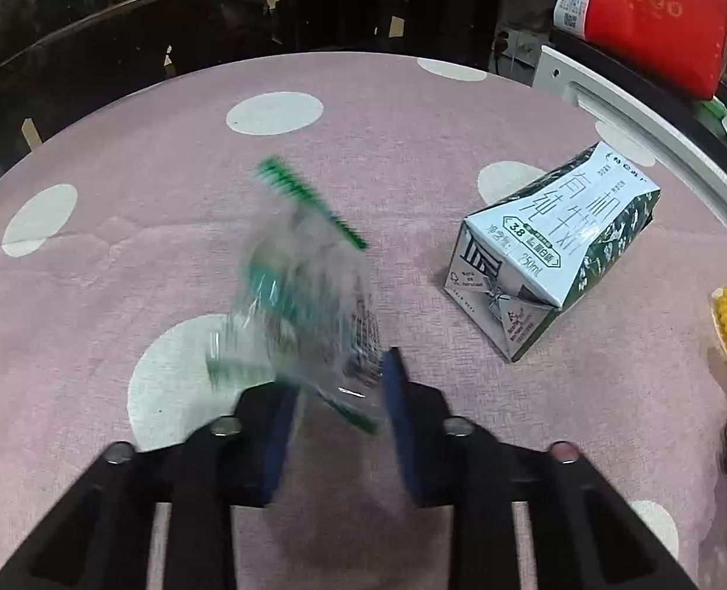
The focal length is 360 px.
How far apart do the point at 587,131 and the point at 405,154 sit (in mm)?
191

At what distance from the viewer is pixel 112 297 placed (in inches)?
5.46

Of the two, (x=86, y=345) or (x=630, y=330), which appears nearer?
(x=86, y=345)

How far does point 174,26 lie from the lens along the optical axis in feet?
1.98

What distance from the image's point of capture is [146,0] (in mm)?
501

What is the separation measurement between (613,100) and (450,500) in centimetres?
54.3

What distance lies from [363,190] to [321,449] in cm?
13.0

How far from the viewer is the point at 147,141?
0.690ft

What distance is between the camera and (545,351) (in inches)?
5.44

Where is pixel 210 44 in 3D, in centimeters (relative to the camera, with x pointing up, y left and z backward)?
(64.7, 39.1, -71.3)

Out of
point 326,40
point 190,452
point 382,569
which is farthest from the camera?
point 326,40

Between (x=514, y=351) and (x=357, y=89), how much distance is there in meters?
0.23

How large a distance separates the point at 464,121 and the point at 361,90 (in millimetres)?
87

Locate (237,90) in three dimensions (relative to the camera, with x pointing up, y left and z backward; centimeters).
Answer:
(16.9, 10.3, -25.2)

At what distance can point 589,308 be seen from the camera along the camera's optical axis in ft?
0.50

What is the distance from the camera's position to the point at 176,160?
19.6 cm

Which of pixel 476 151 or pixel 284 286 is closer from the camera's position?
pixel 284 286

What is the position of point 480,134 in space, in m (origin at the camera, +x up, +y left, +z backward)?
(0.112, -0.084, -0.229)

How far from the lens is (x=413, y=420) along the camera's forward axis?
0.284ft

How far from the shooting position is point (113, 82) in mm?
593

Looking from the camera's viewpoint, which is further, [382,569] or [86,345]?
[86,345]

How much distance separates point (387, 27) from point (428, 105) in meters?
0.92

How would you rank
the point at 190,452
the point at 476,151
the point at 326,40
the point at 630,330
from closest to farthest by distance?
the point at 190,452 → the point at 630,330 → the point at 476,151 → the point at 326,40
